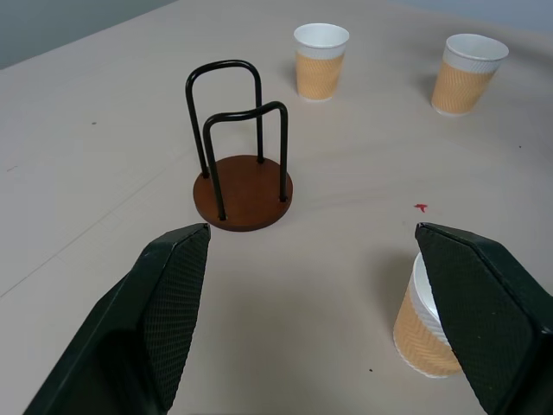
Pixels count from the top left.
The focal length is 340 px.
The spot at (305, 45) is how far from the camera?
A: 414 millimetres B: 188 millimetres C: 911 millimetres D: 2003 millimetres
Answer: A
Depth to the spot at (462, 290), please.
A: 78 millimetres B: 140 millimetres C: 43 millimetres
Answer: A
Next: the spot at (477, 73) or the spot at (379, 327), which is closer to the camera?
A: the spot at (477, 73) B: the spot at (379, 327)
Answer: B
